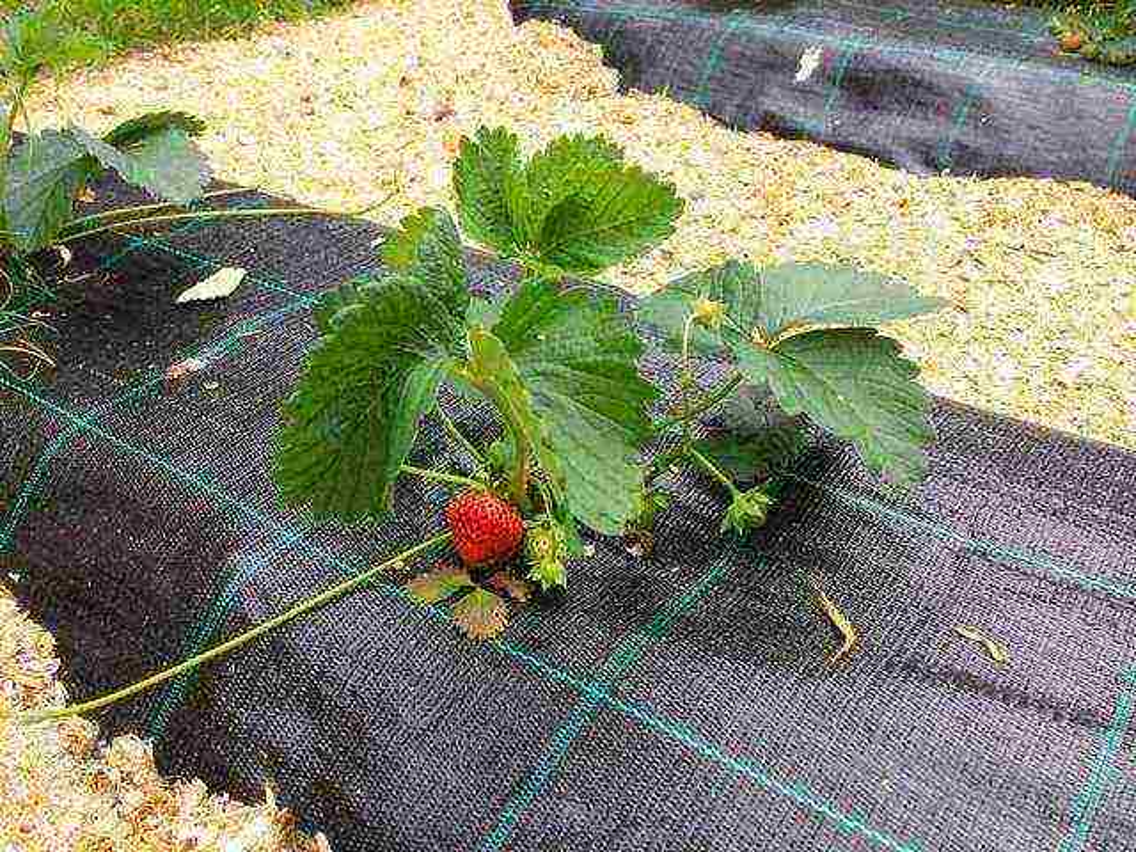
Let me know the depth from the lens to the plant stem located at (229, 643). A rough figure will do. About 72cm.
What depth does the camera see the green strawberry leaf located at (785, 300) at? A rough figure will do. About 69cm.
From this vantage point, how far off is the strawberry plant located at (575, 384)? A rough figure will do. About 63cm.
